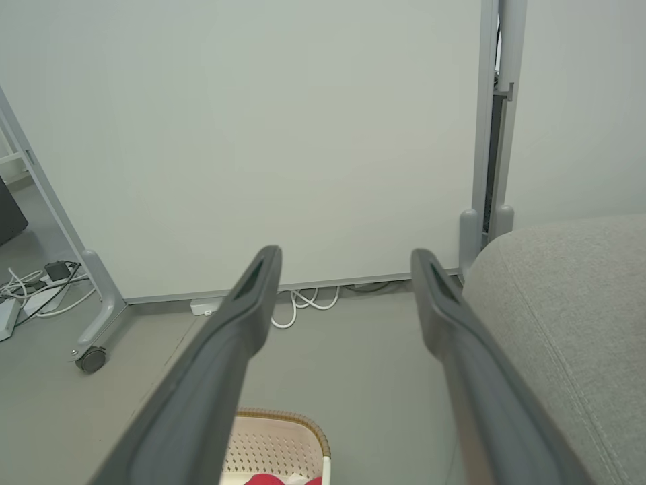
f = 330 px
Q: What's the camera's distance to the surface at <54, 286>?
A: Around 121.1 centimeters.
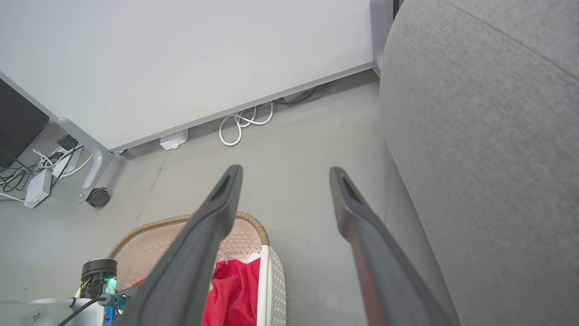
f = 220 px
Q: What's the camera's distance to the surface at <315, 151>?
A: Around 57.8 centimeters.
